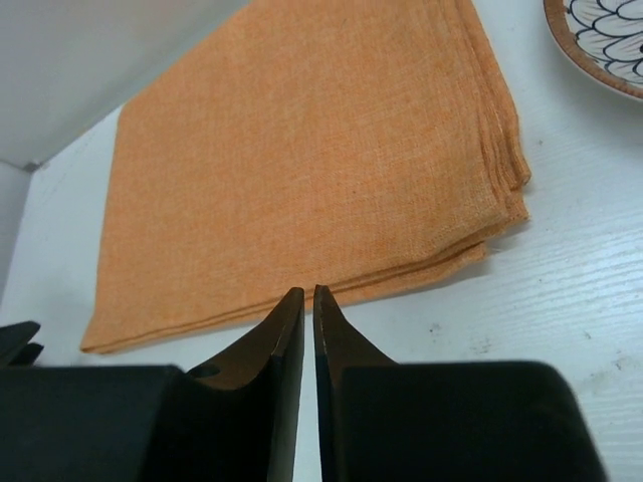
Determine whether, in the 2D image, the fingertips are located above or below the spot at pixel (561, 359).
Above.
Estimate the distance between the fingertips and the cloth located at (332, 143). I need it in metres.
0.208 metres.
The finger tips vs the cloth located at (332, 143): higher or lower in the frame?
Lower.
